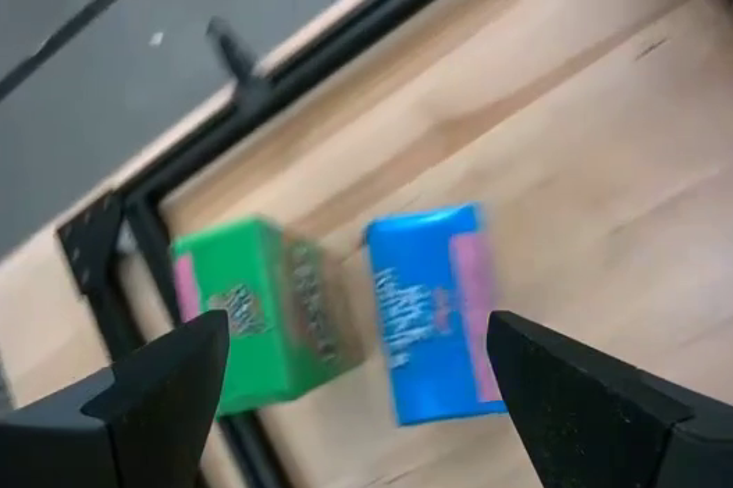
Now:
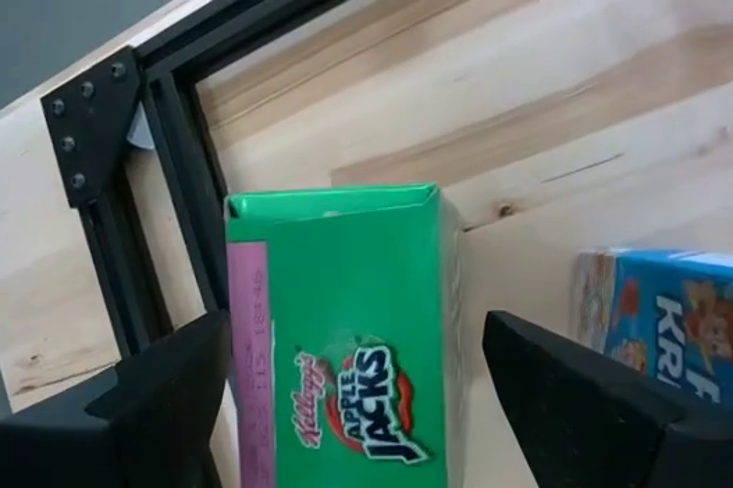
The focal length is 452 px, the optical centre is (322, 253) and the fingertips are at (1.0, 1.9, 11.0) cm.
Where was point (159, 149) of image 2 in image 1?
[140, 249]
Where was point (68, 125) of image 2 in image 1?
[76, 242]
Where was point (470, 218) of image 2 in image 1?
[342, 253]
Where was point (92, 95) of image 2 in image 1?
[90, 221]
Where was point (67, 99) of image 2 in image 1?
[74, 225]
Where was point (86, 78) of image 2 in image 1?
[87, 210]
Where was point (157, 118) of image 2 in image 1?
[136, 229]
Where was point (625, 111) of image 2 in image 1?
[412, 174]
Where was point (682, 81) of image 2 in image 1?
[440, 151]
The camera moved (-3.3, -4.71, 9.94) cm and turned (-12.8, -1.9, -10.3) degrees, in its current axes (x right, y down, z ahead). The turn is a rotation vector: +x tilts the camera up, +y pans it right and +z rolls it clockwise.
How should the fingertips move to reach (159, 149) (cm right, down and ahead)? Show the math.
In image 1: (140, 249)
Lens distortion: small
Corrected for the turn = (140, 249) rotated by (12.8, 1.9, 10.3) degrees = (164, 115)
Parallax in y = 115 − 149 = -34 px
Pixels from centre = 115 − 253 = -138 px
Depth = (focal length × move down − pixels from centre × move ahead) / parallax = (452 × (-4.71) − (-138) × 9.94) / (-34) = (-2128.92 − (-1371.72)) / (-34) = -757.2 / (-34) = 22.3 cm
Right of the camera = (x − centre x) × depth / focal length = (159 − 322) × 22.3 / 452 = -8.0 cm
Down from the camera = (y − centre y) × depth / focal length = (149 − 253) × 22.3 / 452 = -5.1 cm
Offset = (right, down, depth) − fingertips = (-8.0, -5.1, 22.3) − (1.0, 1.9, 11.0) = (-9.0, -7.0, 11.3) cm
Between the fingers? no
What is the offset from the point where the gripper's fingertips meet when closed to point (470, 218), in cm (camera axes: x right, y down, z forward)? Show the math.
In image 1: (342, 253)
Lens distortion: small
Corrected for the turn = (342, 253) rotated by (12.8, 1.9, 10.3) degrees = (367, 156)
Parallax in x = 367 − 470 = -103 px
Pixels from centre = 367 − 322 = 45 px
Depth = (focal length × move right − pixels from centre × move ahead) / parallax = (452 × (-3.3) − 45 × 9.94) / (-103) = (-1491.6 − 447.3) / (-103) = -1938.9 / (-103) = 18.8 cm
Right of the camera = (x − centre x) × depth / focal length = (470 − 322) × 18.8 / 452 = 6.2 cm
Down from the camera = (y − centre y) × depth / focal length = (218 − 253) × 18.8 / 452 = -1.5 cm
Offset = (right, down, depth) − fingertips = (6.2, -1.5, 18.8) − (1.0, 1.9, 11.0) = (5.2, -3.4, 7.8) cm
Between the fingers? no
